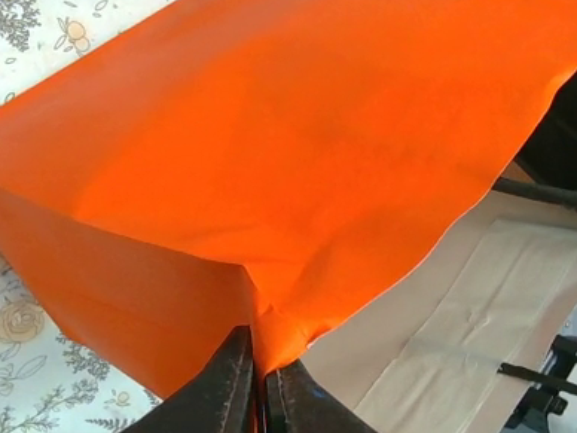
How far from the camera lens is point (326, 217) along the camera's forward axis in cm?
16.1

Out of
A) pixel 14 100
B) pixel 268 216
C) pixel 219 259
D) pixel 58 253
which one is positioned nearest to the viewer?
pixel 219 259

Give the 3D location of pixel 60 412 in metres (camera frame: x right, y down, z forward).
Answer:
(-0.146, 0.125, 0.357)

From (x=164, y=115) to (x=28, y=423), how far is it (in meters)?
0.236

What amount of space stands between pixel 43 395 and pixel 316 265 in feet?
0.904

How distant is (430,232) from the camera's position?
0.149m

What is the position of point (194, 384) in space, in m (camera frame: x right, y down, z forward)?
(-0.016, 0.029, 0.099)

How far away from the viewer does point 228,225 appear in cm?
16.5

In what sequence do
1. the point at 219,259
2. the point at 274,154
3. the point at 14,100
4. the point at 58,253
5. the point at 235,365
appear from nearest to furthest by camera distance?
the point at 235,365, the point at 219,259, the point at 274,154, the point at 58,253, the point at 14,100

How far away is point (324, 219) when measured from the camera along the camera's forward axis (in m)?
0.161

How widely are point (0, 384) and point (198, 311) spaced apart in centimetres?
23.7

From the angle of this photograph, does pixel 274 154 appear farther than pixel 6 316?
No

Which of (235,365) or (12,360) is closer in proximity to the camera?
(235,365)

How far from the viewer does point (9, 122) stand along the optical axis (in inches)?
11.24

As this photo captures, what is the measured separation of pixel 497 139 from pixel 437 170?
1.9 centimetres

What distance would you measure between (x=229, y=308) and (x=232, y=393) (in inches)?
2.16

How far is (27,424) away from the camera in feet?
1.130

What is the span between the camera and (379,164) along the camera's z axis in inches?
6.77

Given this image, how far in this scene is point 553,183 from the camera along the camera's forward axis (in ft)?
0.771

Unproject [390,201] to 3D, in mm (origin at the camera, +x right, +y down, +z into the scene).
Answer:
(27, -4, 160)

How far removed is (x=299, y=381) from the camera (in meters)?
0.101

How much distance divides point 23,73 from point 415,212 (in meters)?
0.255

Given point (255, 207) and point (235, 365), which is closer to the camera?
point (235, 365)
